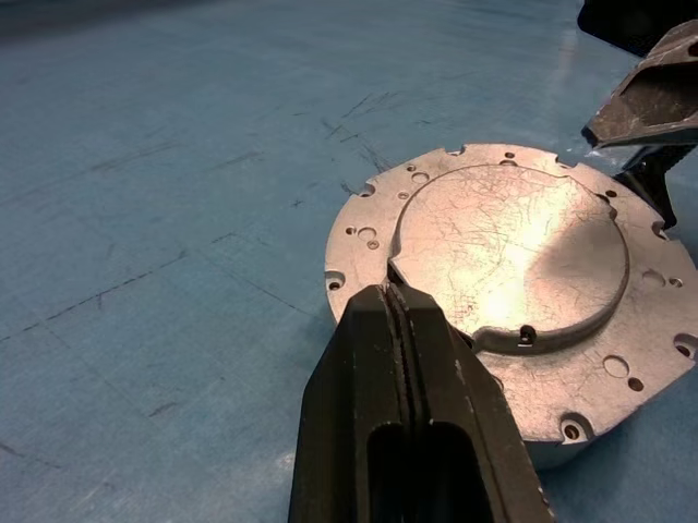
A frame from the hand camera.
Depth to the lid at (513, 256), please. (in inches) Close to 4.3 inches.
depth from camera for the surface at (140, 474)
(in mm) I'd say 108 millimeters.
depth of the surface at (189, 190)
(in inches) 7.8 inches.
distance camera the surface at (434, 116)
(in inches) It's about 10.4 inches away.
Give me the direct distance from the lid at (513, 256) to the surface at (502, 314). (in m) That's roughly 0.019 meters.
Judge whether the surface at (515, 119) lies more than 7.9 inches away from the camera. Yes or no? Yes.
